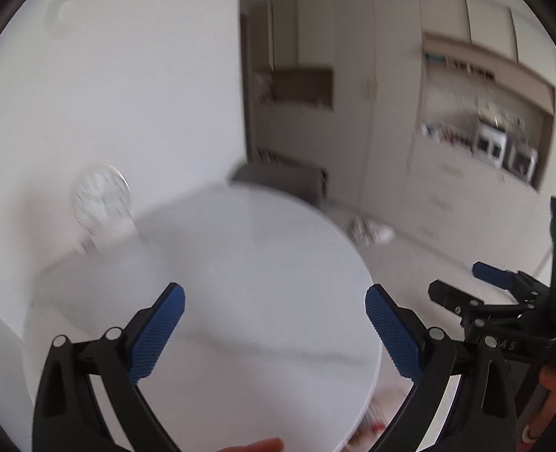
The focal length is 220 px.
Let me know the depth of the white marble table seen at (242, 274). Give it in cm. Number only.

61.7

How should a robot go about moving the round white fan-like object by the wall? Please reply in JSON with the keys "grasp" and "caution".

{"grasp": "hold it by its base or stand and keep it upright", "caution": "avoid squeezing the round head and check for a cord before lifting"}

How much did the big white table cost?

The photo gives no way to tell what the table cost.

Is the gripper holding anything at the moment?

No, it looks empty.

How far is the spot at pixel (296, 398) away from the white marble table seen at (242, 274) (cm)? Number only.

36.7

